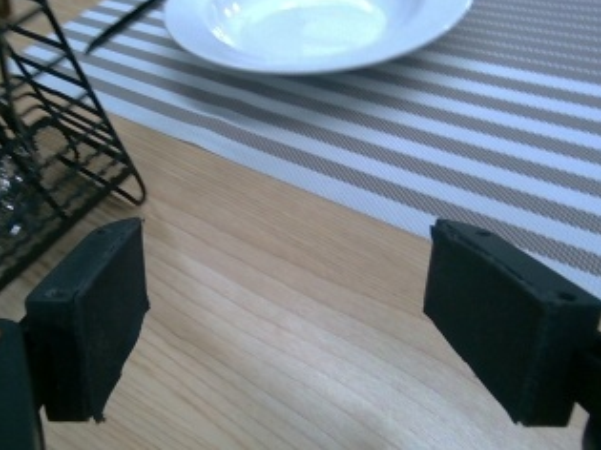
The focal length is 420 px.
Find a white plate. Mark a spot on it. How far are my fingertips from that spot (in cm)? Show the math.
Where the fingertips would meet: pixel (281, 252), depth ≈ 11.2 cm
White plate: pixel (268, 33), depth ≈ 31.5 cm
Forward = object depth - fingertip depth = 31.5 - 11.2 = 20.3 cm
Right of the fingertips ≈ 0.6 cm
Down from the fingertips ≈ -15.3 cm
Total distance = sqrt(forward^2 + right^2 + down^2) = sqrt(20.3^2 + 0.6^2 + (-15.3)^2) = 25.4 cm
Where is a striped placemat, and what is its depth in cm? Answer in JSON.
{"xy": [487, 132], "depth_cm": 23.0}
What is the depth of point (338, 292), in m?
0.184
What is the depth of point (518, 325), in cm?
7.2
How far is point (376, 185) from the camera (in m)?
0.218
